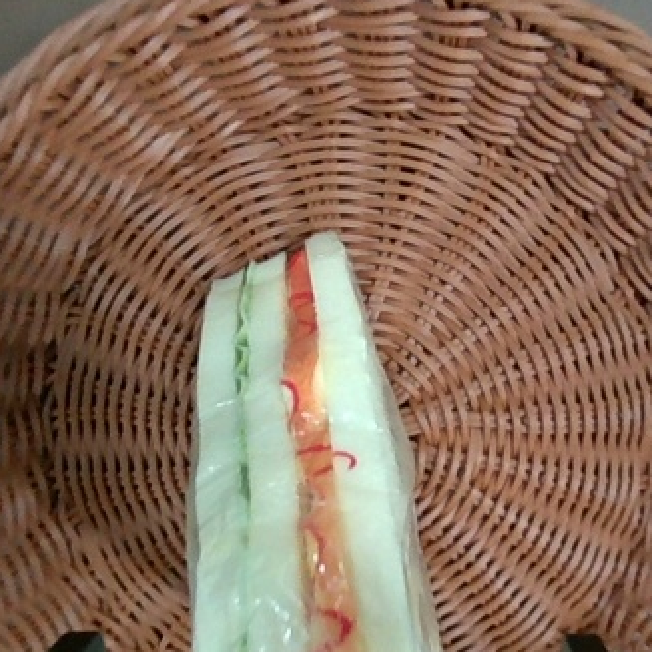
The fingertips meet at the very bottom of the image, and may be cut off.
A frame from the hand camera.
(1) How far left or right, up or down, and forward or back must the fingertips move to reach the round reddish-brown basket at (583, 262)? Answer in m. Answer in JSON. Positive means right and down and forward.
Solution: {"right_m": 0.077, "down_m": -0.081, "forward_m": 0.117}
